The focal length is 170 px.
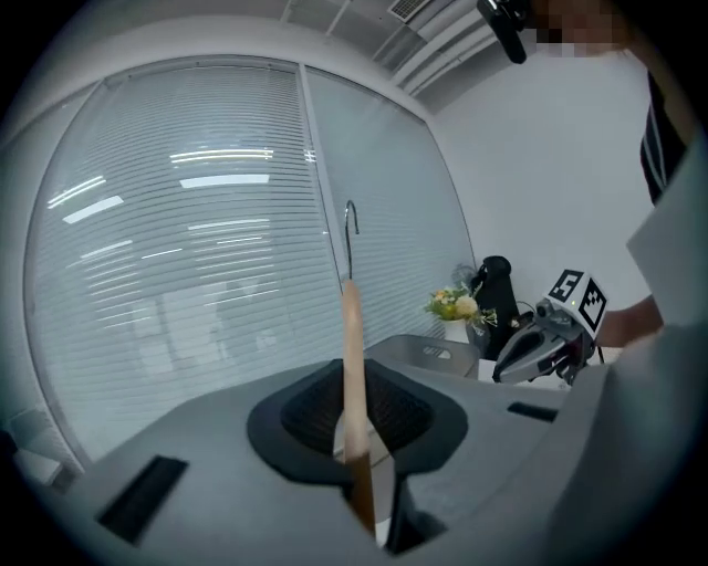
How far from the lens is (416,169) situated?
2.723 ft

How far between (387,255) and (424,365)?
39.3 centimetres

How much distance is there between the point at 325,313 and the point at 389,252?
0.342 m

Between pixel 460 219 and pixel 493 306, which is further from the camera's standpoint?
pixel 460 219

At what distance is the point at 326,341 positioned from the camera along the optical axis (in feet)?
1.463

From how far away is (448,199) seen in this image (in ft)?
3.290

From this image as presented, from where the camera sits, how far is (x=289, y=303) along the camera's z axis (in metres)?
0.408

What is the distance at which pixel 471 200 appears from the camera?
105.1 cm

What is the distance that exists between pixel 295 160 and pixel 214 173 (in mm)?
251

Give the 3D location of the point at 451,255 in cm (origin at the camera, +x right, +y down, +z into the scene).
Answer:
(59.0, -14.1, 90.6)

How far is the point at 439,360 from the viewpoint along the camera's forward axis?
0.367 metres

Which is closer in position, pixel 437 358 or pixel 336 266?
pixel 437 358

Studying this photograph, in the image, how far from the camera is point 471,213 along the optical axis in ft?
3.519

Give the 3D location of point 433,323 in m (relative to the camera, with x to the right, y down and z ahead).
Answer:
(0.380, 0.209, 0.734)

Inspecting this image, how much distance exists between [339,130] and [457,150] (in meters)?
1.092

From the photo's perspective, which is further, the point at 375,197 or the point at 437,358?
the point at 375,197

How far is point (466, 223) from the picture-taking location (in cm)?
111.7
